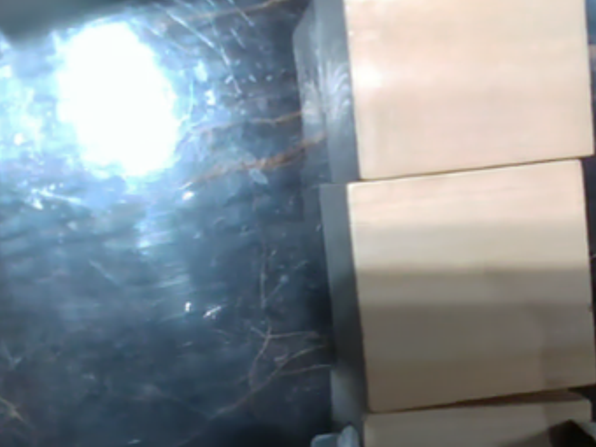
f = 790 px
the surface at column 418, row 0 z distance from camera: 19.4 centimeters
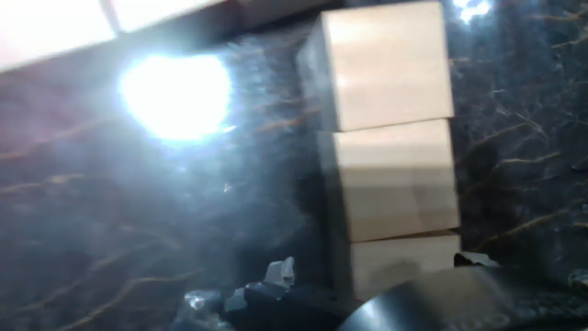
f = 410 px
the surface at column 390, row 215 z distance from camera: 22.1 centimeters
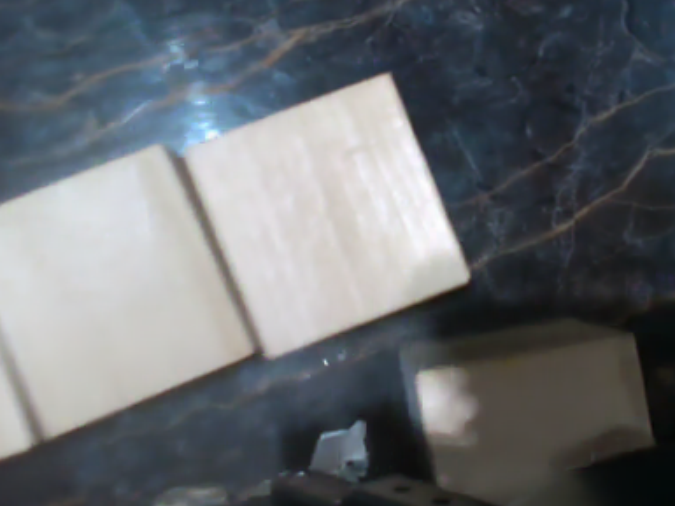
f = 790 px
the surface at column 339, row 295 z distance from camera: 20.9 centimeters
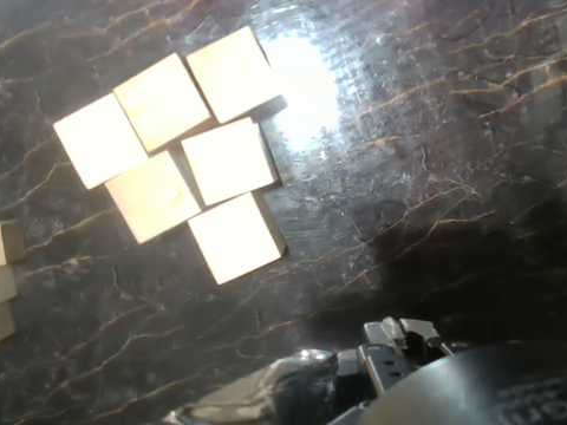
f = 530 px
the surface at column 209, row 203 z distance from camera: 36.8 centimeters
